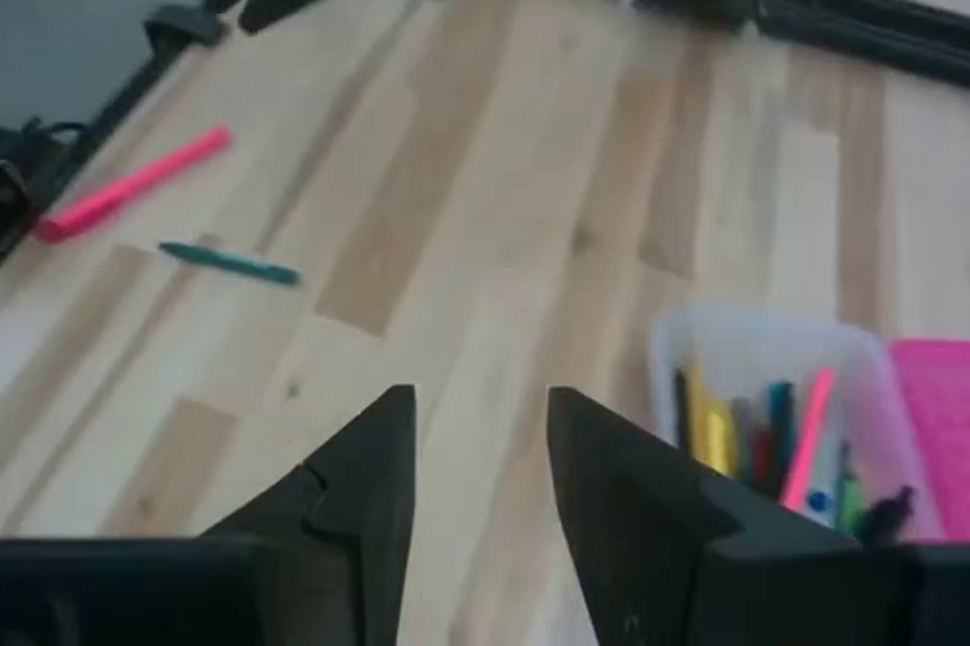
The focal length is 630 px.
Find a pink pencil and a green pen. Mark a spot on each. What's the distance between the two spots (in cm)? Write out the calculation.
Pink pencil: pixel (72, 220), depth ≈ 38.4 cm
Green pen: pixel (193, 253), depth ≈ 38.5 cm
Difference in the image plane ≈ 7.8 cm
Depth difference = 38.5 - 38.4 = 0.1 cm
Total distance = √(difference in the image plane² + depth difference²) = √(7.8² + 0.1²) = 7.8 cm
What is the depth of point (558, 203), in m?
0.432
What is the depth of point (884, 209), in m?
0.454
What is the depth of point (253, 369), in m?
0.355
